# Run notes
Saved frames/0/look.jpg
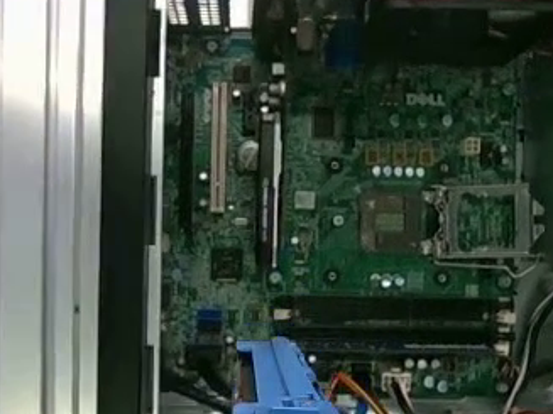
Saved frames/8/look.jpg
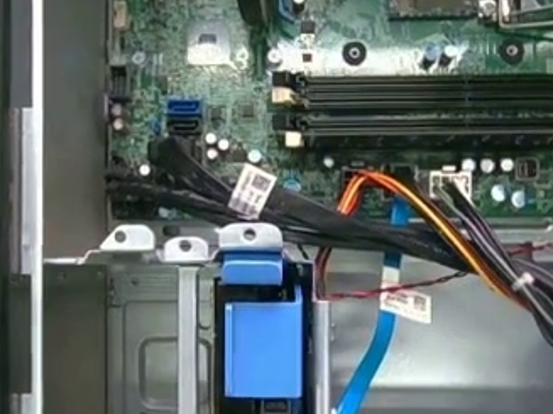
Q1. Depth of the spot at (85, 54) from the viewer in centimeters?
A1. 28.5 cm.

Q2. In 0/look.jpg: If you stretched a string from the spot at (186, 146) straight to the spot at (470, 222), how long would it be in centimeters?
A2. Roughly 19.9 cm in a straight line.

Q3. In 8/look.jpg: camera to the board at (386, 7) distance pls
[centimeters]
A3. Depth: 33.5 cm.

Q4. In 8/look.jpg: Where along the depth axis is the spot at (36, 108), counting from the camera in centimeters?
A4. The depth is 17.9 cm.

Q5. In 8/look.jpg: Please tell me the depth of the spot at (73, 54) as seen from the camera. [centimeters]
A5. Looks like 26.5 cm.

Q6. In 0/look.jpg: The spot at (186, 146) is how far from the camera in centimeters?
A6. 45.1 cm or so.

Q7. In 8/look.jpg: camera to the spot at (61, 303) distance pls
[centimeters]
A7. 25.8 cm from the camera.

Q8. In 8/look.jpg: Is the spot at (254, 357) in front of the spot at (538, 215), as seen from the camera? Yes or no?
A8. Yes.

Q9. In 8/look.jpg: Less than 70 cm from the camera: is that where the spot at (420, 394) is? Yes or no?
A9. Yes.

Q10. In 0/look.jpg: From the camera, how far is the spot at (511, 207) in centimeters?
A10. Roughly 46.3 cm from the viewpoint.

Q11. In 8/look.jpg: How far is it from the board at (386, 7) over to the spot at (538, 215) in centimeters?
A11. About 12.4 cm.

